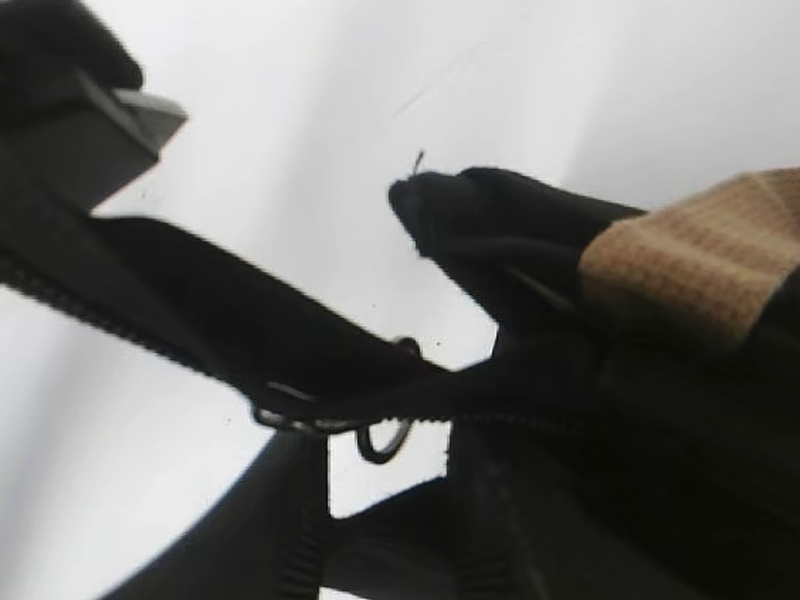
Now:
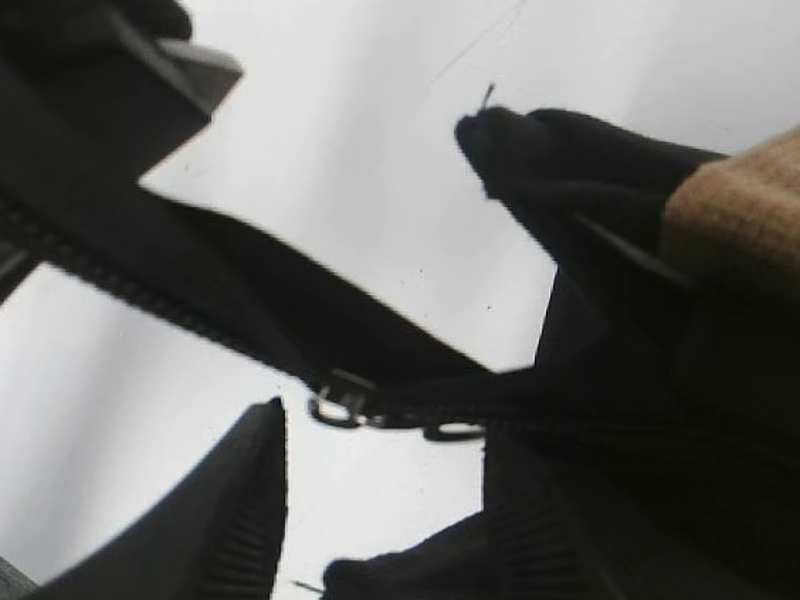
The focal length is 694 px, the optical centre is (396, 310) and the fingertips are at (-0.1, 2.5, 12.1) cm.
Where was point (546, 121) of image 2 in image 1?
[478, 178]
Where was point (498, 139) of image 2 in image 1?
[428, 203]
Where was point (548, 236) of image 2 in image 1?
[480, 292]
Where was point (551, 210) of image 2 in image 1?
[482, 266]
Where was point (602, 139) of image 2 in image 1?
[533, 196]
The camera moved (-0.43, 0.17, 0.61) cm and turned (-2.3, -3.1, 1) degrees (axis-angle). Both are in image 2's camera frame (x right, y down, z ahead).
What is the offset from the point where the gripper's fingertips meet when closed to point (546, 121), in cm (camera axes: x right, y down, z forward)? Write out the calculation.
In image 1: (478, 178)
Lens distortion: small
With the camera's turn undone = (478, 178) rotated by (2.3, 3.1, -1) degrees = (515, 146)
Disparity in x = 515 - 546 = -31 px
Pixels from centre = 515 - 396 = 119 px
Depth = (focal length * move right - pixels from centre * move ahead) / disparity = (694 * (-0.43) - 119 * 0.61) / (-31) = (-298.42 - 72.59) / (-31) = -371.01 / (-31) = 12.0 cm
Right of the camera = (x - centre x) * depth / focal length = (546 - 396) * 12.0 / 694 = 2.6 cm
Down from the camera = (y - centre y) * depth / focal length = (121 - 310) * 12.0 / 694 = -3.3 cm
From the fingertips = (right, down, depth) - fingertips = (2.6, -3.3, 12.0) - (-0.1, 2.5, 12.1) = (2.7, -5.8, -0.1) cm
Between the fingers? no
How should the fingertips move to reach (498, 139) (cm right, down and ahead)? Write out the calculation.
In image 1: (428, 203)
Lens distortion: small
With the camera's turn undone = (428, 203) rotated by (2.3, 3.1, -1) degrees = (464, 173)
Disparity in x = 464 - 498 = -34 px
Pixels from centre = 464 - 396 = 68 px
Depth = (focal length * move right - pixels from centre * move ahead) / disparity = (694 * (-0.43) - 68 * 0.61) / (-34) = (-298.42 - 41.48) / (-34) = -339.9 / (-34) = 10.0 cm
Right of the camera = (x - centre x) * depth / focal length = (498 - 396) * 10.0 / 694 = 1.5 cm
Down from the camera = (y - centre y) * depth / focal length = (139 - 310) * 10.0 / 694 = -2.5 cm
From the fingertips = (right, down, depth) - fingertips = (1.5, -2.5, 10.0) - (-0.1, 2.5, 12.1) = (1.6, -5.0, -2.1) cm
Between the fingers? no
